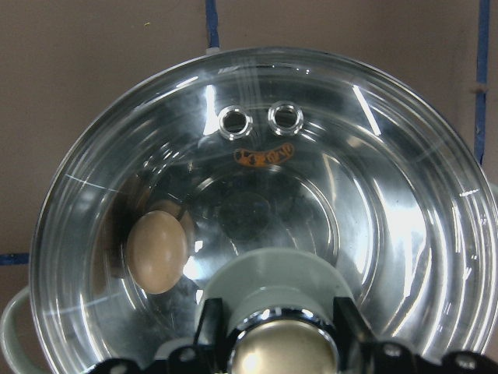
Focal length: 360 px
Operator: Planning a pinch grasp: is the egg at (156, 243) narrower than the 7 centimeters finger gap?
Robot: Yep
Operator: Tell me the distance from the viewpoint to the egg at (156, 243). (Unit: cm)
Robot: 25.0
